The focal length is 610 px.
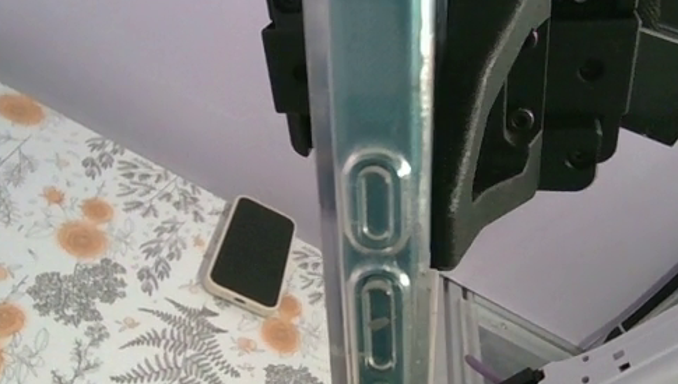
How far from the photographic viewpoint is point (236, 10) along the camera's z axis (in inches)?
24.92

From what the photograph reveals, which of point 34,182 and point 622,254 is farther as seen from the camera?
point 622,254

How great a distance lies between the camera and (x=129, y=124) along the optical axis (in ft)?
2.333

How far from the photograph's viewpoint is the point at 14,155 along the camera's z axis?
570 millimetres

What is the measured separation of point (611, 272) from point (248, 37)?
530 mm

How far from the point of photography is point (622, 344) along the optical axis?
0.427m

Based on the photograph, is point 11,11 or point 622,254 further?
point 622,254

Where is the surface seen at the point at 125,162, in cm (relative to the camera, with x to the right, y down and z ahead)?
(-22.0, -3.0, 64.0)

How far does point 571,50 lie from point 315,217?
0.593 m

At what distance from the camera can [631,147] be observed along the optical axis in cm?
66.7

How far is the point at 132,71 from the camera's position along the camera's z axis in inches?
26.68

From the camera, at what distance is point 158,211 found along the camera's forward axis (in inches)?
24.03

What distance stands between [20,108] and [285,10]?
544mm

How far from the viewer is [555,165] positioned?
0.544 ft

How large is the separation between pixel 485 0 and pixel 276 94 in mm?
80

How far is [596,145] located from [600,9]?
3.6 centimetres

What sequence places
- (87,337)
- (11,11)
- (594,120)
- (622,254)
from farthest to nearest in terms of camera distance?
(622,254) > (11,11) > (87,337) > (594,120)

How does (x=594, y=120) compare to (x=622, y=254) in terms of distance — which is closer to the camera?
(x=594, y=120)

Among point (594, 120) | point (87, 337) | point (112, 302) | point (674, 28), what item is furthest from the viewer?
point (112, 302)

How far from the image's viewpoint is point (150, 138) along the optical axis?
71.8cm

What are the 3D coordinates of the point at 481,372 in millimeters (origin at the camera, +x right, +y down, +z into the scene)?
(163, 206, 675)

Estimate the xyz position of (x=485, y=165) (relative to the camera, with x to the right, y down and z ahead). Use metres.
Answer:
(0.036, -0.006, 0.147)
